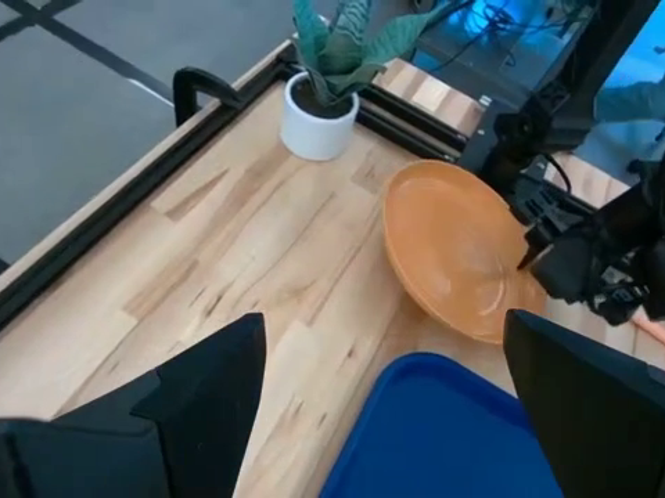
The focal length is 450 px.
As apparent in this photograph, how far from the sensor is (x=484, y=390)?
488 mm

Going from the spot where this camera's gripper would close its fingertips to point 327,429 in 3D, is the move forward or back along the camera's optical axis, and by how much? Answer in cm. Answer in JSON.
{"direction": "forward", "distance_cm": 34.1}

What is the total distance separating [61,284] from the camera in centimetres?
46.8

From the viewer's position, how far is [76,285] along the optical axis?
471mm

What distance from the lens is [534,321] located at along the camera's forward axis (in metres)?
0.096

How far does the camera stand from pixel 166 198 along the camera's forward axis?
1.803 ft

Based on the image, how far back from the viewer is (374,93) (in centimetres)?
70.4

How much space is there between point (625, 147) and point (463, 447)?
8.025ft

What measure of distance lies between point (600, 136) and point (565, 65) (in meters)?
2.175

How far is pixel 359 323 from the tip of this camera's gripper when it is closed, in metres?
0.415

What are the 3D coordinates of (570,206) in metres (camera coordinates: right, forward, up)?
(0.360, 0.667, 0.064)

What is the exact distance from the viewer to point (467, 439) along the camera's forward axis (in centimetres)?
47.4

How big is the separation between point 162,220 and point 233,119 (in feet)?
0.630

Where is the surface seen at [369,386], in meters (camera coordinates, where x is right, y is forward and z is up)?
(0.040, 0.483, -0.149)

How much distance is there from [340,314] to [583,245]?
0.891ft

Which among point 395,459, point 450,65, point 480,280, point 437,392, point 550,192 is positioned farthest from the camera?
point 450,65

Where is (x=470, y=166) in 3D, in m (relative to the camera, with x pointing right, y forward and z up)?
(0.204, 0.660, 0.122)

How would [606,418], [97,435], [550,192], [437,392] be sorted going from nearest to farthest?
[97,435]
[606,418]
[437,392]
[550,192]

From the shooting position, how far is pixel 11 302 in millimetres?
439

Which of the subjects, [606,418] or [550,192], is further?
[550,192]

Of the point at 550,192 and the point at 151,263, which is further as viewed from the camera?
the point at 550,192

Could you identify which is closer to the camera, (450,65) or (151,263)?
(151,263)

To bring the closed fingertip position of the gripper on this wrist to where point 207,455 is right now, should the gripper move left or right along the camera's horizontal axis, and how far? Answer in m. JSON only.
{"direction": "left", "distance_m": 0.033}

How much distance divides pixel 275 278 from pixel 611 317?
0.375 metres

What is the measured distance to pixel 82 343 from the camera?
0.443 meters

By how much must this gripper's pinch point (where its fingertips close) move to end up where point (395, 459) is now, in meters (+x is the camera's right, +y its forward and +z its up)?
(0.051, 0.337, -0.192)

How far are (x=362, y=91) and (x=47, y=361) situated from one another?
55.7cm
